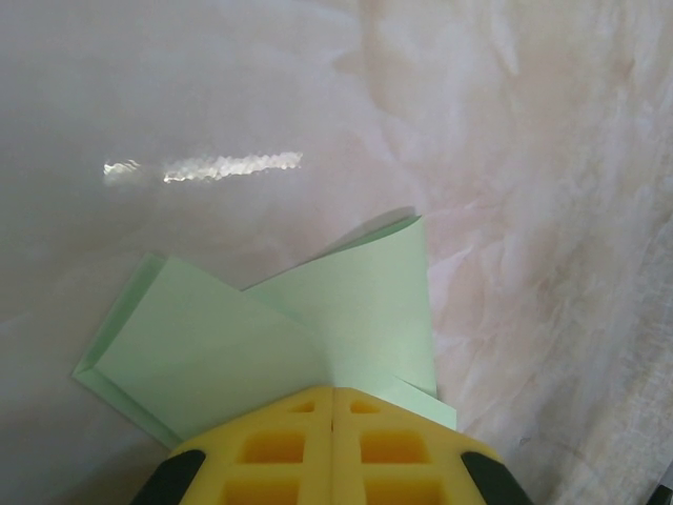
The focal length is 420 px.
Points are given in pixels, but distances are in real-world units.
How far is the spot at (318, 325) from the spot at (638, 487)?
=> 16.1 inches
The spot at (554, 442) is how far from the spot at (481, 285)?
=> 4.8 inches
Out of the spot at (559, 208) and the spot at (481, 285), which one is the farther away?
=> the spot at (559, 208)
